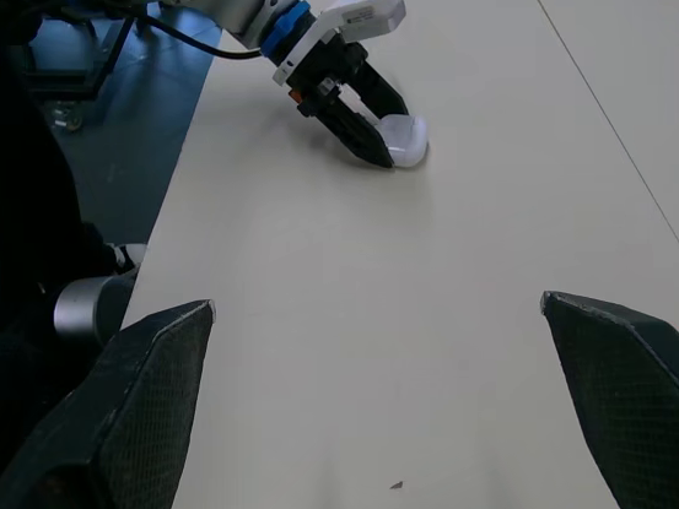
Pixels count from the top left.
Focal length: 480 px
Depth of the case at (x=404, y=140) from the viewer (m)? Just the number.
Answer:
0.379
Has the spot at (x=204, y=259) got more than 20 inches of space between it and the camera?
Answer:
Nope
